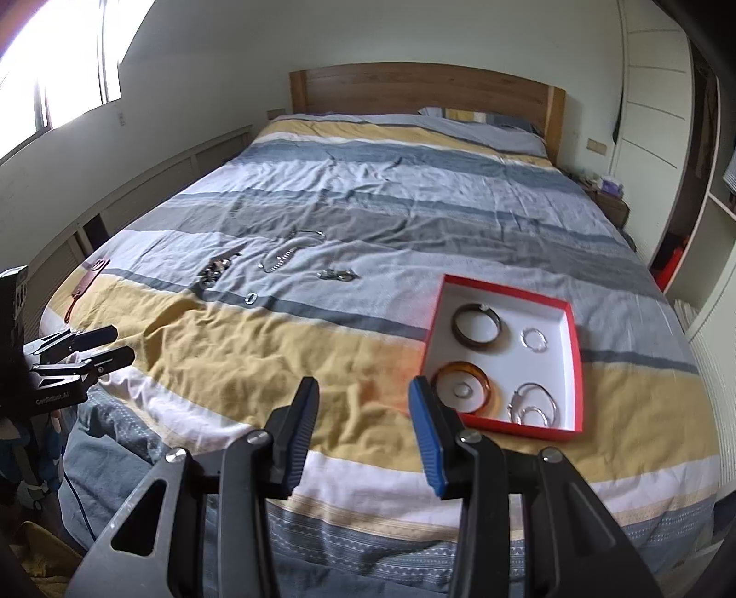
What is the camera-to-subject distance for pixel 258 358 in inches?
13.44

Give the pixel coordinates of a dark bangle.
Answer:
(476,323)

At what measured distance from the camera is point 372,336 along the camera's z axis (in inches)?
14.59

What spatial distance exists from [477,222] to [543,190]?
1.657ft

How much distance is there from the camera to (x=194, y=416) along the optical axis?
28.1 centimetres

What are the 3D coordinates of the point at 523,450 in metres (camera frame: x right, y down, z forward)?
(0.171, 0.151, 0.241)

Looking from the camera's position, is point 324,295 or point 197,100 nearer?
point 324,295

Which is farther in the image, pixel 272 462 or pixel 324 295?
pixel 324 295

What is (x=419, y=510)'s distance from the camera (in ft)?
0.694

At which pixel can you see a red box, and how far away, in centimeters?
[435,318], 35.7 centimeters

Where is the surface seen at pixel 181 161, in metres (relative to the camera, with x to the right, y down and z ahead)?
(-1.173, -0.951, 1.352)

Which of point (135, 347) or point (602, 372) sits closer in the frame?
point (602, 372)

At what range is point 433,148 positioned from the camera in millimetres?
1105

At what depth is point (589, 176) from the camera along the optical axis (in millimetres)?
1316

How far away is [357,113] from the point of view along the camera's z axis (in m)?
1.574

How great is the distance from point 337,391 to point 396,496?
0.136m

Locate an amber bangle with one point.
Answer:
(463, 387)

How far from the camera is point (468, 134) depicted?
124.3 centimetres

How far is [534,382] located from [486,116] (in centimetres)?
169.0

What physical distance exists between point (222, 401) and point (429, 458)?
0.291m
